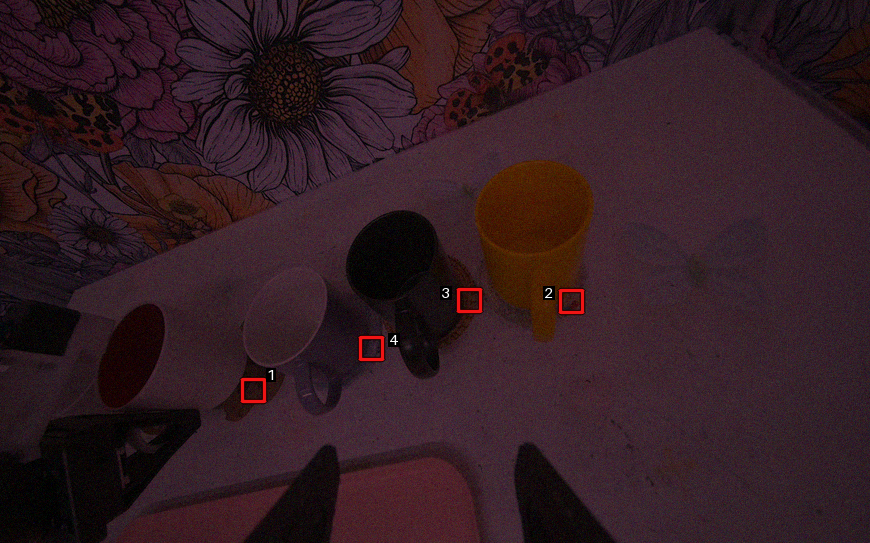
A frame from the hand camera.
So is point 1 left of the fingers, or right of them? left
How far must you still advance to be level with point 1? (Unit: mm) 204 mm
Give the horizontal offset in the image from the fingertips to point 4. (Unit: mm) left 54 mm
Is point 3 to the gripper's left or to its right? right
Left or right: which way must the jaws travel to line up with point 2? right
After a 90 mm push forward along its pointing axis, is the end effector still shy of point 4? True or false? true
